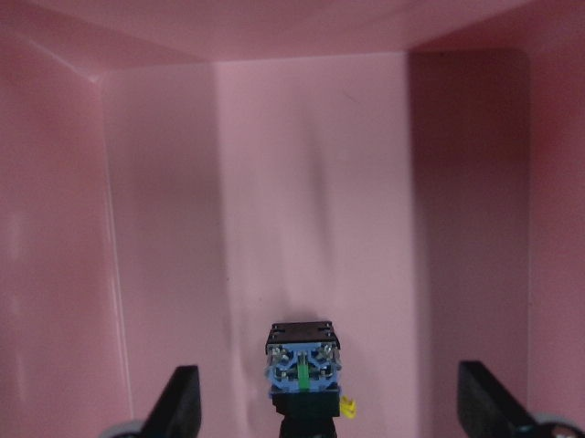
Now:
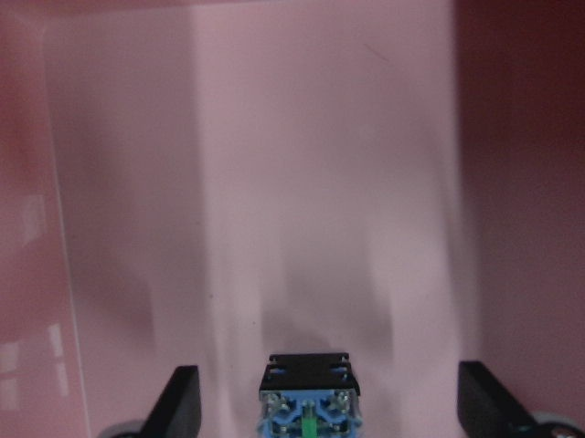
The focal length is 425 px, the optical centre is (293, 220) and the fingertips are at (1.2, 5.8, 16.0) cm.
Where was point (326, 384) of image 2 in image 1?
[315, 339]
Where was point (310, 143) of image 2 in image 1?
[301, 164]
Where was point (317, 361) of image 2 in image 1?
[308, 326]
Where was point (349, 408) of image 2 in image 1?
[332, 357]
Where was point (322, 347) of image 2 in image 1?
[311, 317]
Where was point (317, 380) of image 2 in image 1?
[308, 336]
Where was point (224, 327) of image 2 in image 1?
[237, 302]
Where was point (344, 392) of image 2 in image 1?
[328, 345]
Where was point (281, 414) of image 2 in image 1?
[282, 362]
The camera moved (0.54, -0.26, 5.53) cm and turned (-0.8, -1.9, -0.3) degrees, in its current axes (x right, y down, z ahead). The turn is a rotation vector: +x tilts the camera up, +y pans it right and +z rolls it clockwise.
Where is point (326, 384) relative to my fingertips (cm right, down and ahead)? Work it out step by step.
Same point in image 1: (315, 339)
Lens distortion: small
Without the rotation = (315, 339) rotated by (0.8, 1.9, 0.3) degrees = (328, 333)
Disparity in y = 333 - 384 = -51 px
Pixels from centre = 333 - 220 = 113 px
Depth = (focal length × move down - pixels from centre × move ahead) / disparity = (425 × (-0.26) - 113 × 5.53) / (-51) = (-110.5 - 624.89) / (-51) = -735.39 / (-51) = 14.4 cm
Right of the camera = (x - centre x) × depth / focal length = (326 - 293) × 14.4 / 425 = 1.1 cm
Down from the camera = (y - centre y) × depth / focal length = (384 - 220) × 14.4 / 425 = 5.6 cm
Offset = (right, down, depth) - fingertips = (1.1, 5.6, 14.4) - (1.2, 5.8, 16.0) = (-0.1, -0.2, -1.6) cm
Between the fingers? yes
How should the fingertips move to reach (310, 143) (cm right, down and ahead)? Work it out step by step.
Same point in image 1: (301, 164)
Lens distortion: small
Without the rotation = (301, 164) rotated by (0.8, 1.9, 0.3) degrees = (315, 158)
Disparity in y = 158 - 143 = 15 px
Pixels from centre = 158 - 220 = -62 px
Depth = (focal length × move down - pixels from centre × move ahead) / disparity = (425 × (-0.26) - (-62) × 5.53) / 15 = (-110.5 - (-342.86)) / 15 = 232.36 / 15 = 15.5 cm
Right of the camera = (x - centre x) × depth / focal length = (310 - 293) × 15.5 / 425 = 0.6 cm
Down from the camera = (y - centre y) × depth / focal length = (143 - 220) × 15.5 / 425 = -2.8 cm
Offset = (right, down, depth) - fingertips = (0.6, -2.8, 15.5) - (1.2, 5.8, 16.0) = (-0.6, -8.6, -0.5) cm
Between the fingers? no
